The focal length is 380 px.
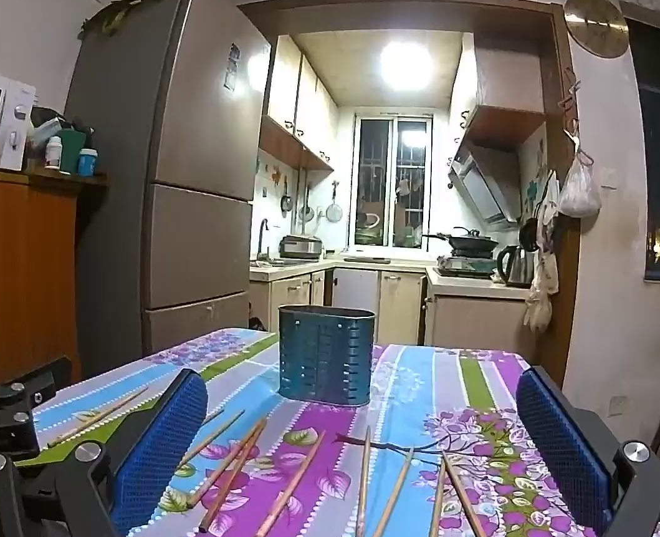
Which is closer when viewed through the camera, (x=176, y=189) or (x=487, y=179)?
(x=176, y=189)

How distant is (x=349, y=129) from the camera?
3696mm

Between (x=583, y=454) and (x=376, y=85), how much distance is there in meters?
3.43

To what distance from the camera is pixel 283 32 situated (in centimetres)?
178.6

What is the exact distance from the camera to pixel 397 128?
3.67 metres

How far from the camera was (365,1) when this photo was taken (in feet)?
4.75

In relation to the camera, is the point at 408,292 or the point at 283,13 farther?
the point at 408,292

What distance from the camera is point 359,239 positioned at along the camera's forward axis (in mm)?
3832

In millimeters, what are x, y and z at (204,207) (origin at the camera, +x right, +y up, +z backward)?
(-406, 194, -1186)

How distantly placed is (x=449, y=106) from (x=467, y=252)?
5.968 feet

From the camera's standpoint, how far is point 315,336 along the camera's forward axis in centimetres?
56.5

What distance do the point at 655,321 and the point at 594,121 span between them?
92.6 centimetres

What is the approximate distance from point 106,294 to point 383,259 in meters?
2.81

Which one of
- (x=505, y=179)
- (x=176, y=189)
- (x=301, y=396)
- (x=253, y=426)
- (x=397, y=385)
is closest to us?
(x=253, y=426)

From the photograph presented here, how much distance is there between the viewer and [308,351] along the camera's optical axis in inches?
22.46

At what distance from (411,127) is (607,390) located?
3.09 m

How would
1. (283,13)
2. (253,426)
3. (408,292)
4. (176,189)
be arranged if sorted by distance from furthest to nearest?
(408,292)
(283,13)
(176,189)
(253,426)

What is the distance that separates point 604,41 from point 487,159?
1099 millimetres

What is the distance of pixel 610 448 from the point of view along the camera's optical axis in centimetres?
6.6

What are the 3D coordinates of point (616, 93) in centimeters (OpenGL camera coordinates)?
(125.0, 77.1, -121.5)

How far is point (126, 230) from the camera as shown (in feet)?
3.29

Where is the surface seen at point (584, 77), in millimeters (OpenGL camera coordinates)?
(1091, 830, -1246)

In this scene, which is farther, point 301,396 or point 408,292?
point 408,292
